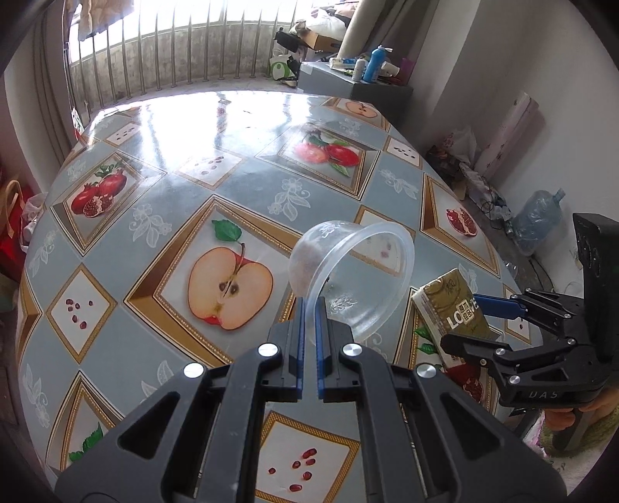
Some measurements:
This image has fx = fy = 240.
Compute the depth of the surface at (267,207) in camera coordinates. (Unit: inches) 8.8
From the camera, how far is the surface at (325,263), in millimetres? 107
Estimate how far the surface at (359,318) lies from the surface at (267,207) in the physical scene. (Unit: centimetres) 13.1
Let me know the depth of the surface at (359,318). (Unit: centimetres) 16.6
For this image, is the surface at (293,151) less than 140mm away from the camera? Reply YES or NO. NO
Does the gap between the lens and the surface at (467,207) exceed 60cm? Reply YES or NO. YES
